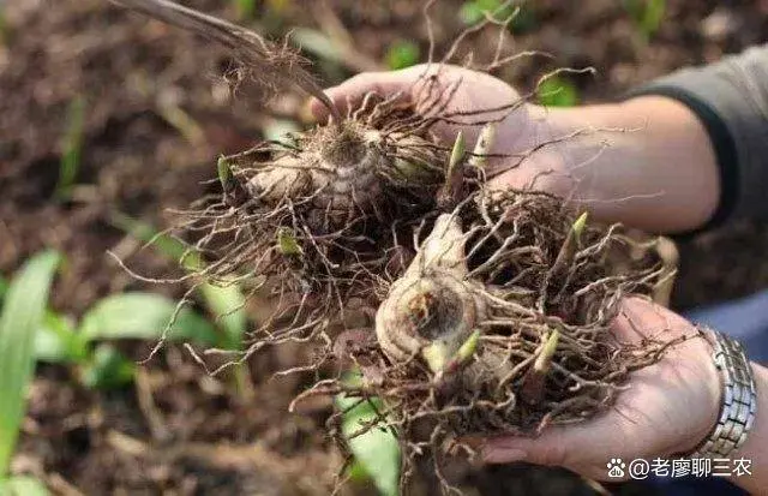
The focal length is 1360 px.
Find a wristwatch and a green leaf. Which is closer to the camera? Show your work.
Wristwatch: at (731, 399), depth ≈ 68.6 cm
Green leaf: at (143, 320), depth ≈ 88.2 cm
Comparison: 68.6 < 88.2
Answer: wristwatch
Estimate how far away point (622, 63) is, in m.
1.08
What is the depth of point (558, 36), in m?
1.10
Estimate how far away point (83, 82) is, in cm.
111.1
